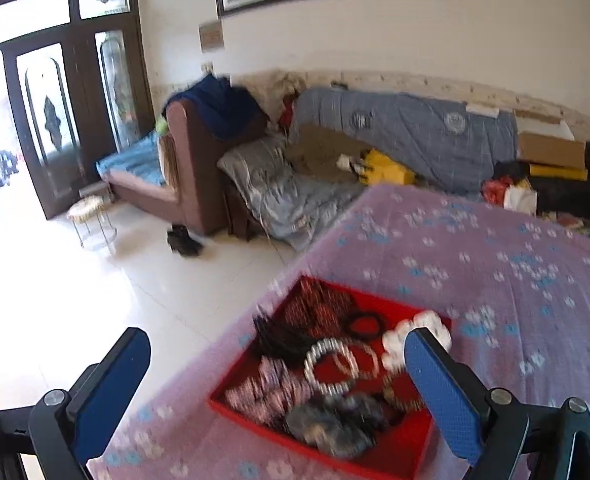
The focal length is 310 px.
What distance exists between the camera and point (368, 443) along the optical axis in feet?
0.792

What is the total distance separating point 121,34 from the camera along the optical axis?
2.523 metres

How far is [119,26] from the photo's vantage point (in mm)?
2458

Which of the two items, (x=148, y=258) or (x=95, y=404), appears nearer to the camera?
(x=95, y=404)

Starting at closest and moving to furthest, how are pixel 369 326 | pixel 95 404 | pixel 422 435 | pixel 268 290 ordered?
pixel 95 404, pixel 422 435, pixel 369 326, pixel 268 290

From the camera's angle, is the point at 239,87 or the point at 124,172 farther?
the point at 124,172

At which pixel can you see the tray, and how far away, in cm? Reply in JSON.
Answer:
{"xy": [316, 452], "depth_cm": 24.4}

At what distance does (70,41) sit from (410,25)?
315.8 cm

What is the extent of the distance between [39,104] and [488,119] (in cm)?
370.0

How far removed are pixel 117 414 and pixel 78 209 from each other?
2.463 m

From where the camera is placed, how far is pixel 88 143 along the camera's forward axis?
8.922 ft

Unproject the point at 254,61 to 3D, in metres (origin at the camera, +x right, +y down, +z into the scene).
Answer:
(-0.318, -1.477, 2.256)

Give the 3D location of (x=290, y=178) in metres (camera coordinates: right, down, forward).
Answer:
(-0.024, -0.345, 1.734)

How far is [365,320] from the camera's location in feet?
1.377

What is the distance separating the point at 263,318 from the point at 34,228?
331.2cm

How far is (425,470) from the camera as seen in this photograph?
9.40 inches

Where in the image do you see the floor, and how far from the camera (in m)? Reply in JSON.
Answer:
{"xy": [42, 297], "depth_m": 1.559}

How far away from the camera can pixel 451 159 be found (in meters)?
1.480

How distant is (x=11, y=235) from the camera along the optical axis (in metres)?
2.245
